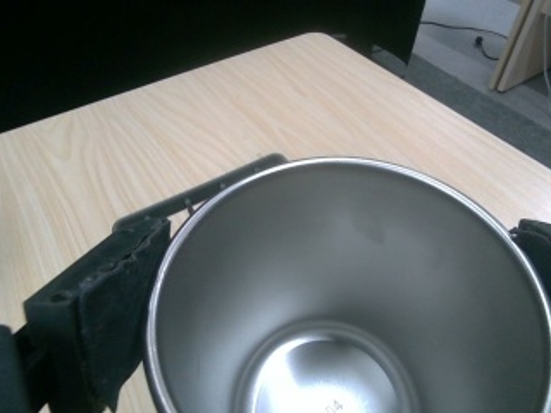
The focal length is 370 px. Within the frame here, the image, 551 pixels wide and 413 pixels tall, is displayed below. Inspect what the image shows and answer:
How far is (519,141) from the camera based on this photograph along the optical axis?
1.311 metres

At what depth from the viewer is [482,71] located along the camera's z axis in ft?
5.315

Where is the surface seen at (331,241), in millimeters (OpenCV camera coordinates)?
(16, 10, 105)

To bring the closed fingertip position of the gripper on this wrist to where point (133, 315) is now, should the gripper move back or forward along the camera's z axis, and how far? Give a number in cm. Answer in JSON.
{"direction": "back", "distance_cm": 3.7}

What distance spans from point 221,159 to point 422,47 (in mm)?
1782

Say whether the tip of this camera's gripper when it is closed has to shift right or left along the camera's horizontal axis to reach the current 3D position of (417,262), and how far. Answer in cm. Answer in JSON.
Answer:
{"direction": "right", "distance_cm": 2.1}

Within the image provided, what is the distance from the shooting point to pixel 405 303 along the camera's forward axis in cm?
10.1

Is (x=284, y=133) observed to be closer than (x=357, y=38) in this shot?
Yes

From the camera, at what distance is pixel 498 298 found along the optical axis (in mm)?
82

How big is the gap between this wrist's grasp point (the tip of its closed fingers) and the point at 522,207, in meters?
0.268

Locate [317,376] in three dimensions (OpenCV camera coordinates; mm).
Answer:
(12, 49, 108)

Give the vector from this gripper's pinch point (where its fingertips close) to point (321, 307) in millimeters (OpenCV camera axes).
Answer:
(-3, 22, 3)

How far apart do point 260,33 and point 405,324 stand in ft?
3.445

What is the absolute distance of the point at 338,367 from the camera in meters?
0.109

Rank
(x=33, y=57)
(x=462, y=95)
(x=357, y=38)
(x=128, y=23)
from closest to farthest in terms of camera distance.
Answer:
(x=33, y=57), (x=128, y=23), (x=357, y=38), (x=462, y=95)

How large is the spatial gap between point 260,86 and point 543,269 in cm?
40.0

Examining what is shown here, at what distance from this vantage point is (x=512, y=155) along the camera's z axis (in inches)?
13.44

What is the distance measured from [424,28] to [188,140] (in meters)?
1.971

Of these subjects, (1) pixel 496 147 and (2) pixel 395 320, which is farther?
(1) pixel 496 147

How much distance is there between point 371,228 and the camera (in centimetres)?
10.1

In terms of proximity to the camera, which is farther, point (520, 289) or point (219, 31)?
point (219, 31)

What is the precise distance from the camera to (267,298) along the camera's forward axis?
105 mm

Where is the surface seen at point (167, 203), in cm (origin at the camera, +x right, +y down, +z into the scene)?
(-5.2, -0.1, 18.5)

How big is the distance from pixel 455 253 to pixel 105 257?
0.079 m

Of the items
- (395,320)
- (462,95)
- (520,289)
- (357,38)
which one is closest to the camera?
(520,289)

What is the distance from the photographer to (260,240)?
0.325 feet
